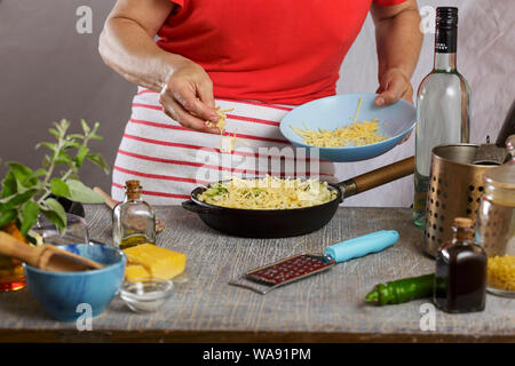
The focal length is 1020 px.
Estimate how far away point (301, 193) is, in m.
1.494
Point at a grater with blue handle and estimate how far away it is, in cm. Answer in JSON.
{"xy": [314, 262], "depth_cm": 133.4}
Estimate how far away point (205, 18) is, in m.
1.747
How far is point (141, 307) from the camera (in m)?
1.202
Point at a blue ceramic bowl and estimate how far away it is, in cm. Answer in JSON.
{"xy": [343, 117], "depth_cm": 181.7}
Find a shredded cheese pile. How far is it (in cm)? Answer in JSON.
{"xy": [268, 193], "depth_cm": 150.1}
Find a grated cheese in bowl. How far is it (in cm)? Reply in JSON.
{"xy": [343, 134], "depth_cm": 173.8}
